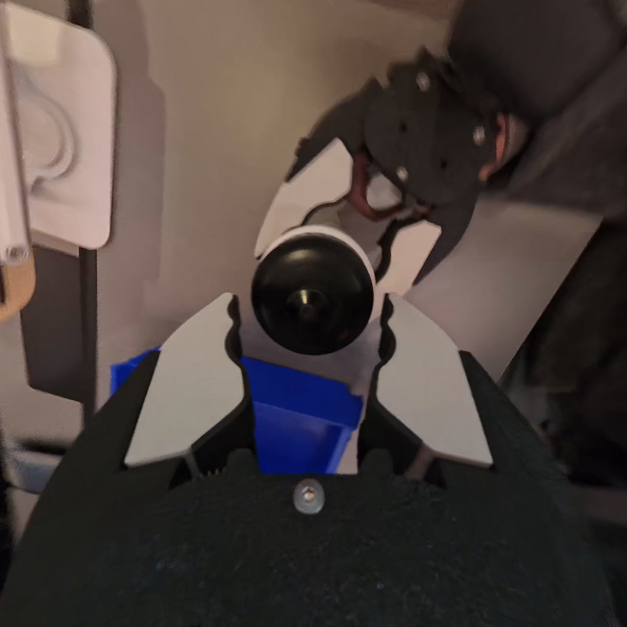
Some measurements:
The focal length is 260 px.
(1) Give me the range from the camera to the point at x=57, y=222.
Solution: Roughly 33.8 cm from the viewpoint.
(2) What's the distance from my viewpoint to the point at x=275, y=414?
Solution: About 41.9 cm from the camera.
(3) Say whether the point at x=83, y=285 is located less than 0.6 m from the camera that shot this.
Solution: yes
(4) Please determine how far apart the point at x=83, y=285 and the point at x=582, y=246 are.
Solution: roughly 63.6 cm
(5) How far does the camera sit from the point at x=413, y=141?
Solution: 14.6 cm.
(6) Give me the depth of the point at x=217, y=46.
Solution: The point at x=217, y=46 sits about 26.5 cm away.
